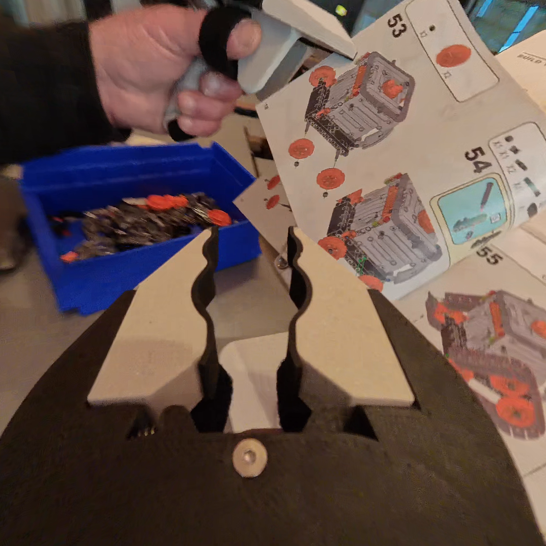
[request] distance camera the spot at pixel (x=43, y=0)
In millimeters, please.
[reply] 3004
[request] what is distance between the grey table located at (x=1, y=379) and the large printed sheet located at (x=524, y=278)
In millimeters, please.
[reply] 414
[request] Q: distance between the spot at pixel (x=213, y=166) and the spot at pixel (x=523, y=11)? In millimeters, please.
[reply] 7580
[request] The spot at pixel (x=82, y=45) is further than the spot at pixel (x=527, y=545) by how much? In millimeters, please.
[reply] 140
